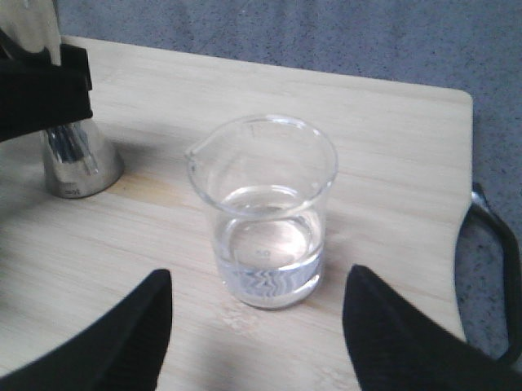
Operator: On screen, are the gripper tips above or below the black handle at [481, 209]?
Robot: below
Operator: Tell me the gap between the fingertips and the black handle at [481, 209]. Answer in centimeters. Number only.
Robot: 13.3
